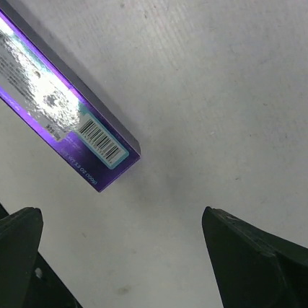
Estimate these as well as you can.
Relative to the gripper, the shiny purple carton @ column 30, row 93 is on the left.
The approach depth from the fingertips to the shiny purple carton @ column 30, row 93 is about 97 millimeters.
